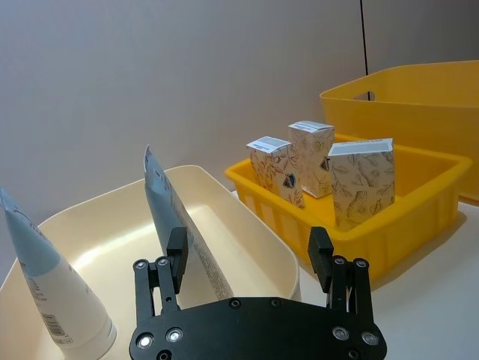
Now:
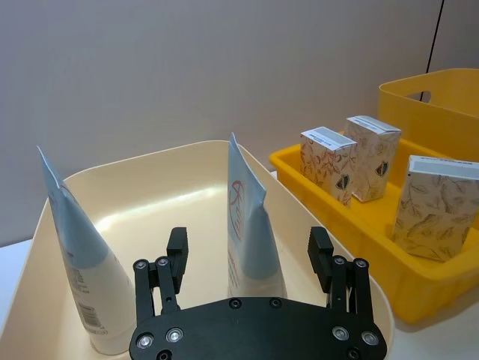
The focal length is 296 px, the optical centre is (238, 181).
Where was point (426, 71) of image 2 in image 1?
[365, 74]
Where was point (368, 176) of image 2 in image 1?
[315, 173]
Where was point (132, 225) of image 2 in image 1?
[112, 255]
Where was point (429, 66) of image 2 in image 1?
[367, 68]
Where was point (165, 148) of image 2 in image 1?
[133, 181]
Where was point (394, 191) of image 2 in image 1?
hidden
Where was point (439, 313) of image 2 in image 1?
[380, 279]
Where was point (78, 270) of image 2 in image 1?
[33, 278]
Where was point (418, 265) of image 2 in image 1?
[334, 232]
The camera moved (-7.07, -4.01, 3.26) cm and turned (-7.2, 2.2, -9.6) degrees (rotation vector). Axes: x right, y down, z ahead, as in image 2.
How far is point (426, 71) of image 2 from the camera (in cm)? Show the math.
In image 1: (365, 74)
Lens distortion: small
Corrected for the turn = (365, 74) rotated by (7.2, -2.2, 9.6) degrees = (377, 55)
Disparity in x = 377 − 426 = -49 px
Pixels from centre = 377 − 238 = 139 px
Depth = (focal length × move right − pixels from centre × move ahead) ÷ disparity = (296 × (-7.07) − 139 × 3.26) ÷ (-49) = (-2092.72 − 453.14) ÷ (-49) = -2545.86 ÷ (-49) = 52.0 cm
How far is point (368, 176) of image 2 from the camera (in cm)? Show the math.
In image 1: (315, 173)
Lens distortion: small
Corrected for the turn = (315, 173) rotated by (7.2, -2.2, 9.6) degrees = (307, 148)
Disparity in x = 307 − 368 = -61 px
Pixels from centre = 307 − 238 = 69 px
Depth = (focal length × move right − pixels from centre × move ahead) ÷ disparity = (296 × (-7.07) − 69 × 3.26) ÷ (-61) = (-2092.72 − 224.94) ÷ (-61) = -2317.66 ÷ (-61) = 38.0 cm
